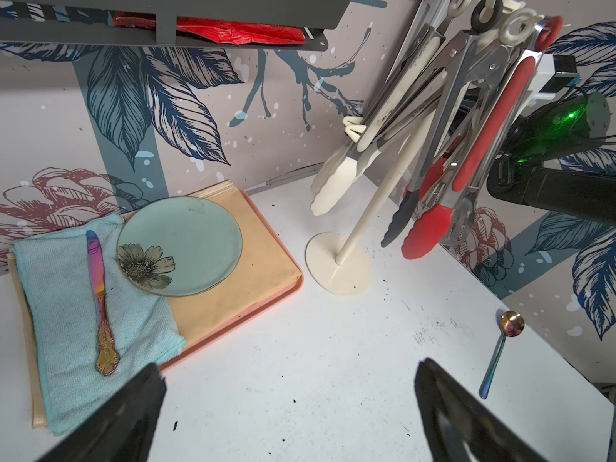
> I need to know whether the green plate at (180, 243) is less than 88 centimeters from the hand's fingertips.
yes
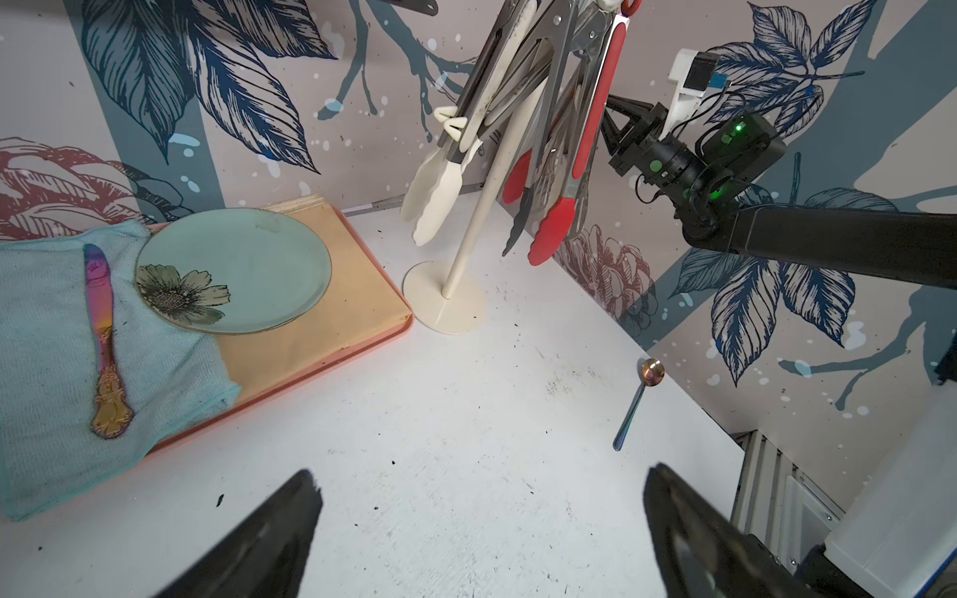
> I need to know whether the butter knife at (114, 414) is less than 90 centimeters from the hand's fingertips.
yes
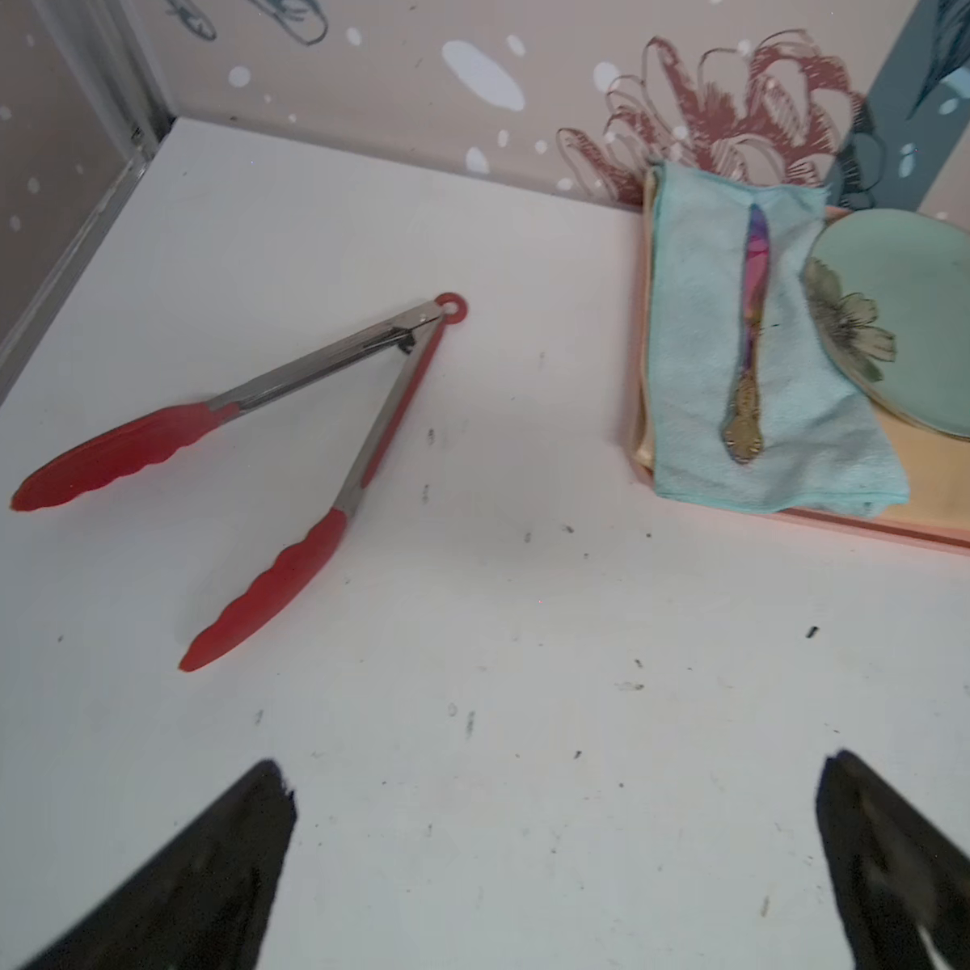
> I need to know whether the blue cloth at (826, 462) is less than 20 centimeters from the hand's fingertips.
no
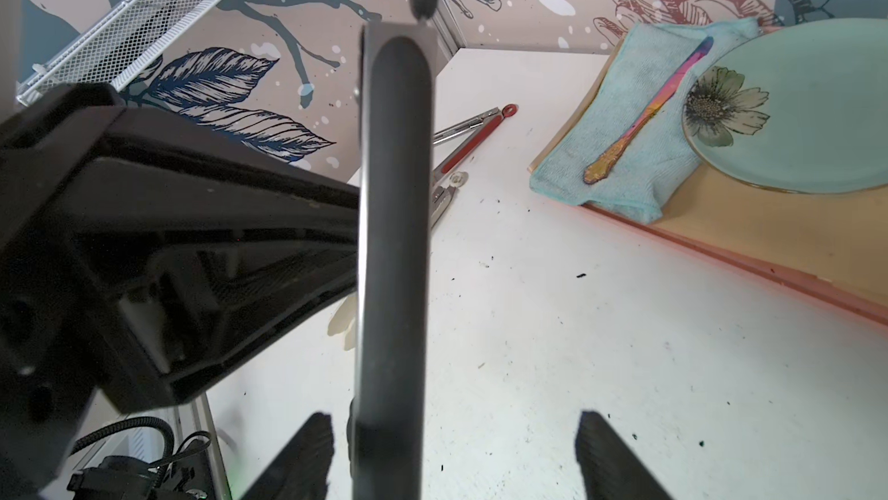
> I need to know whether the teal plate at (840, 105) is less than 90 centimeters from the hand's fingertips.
yes
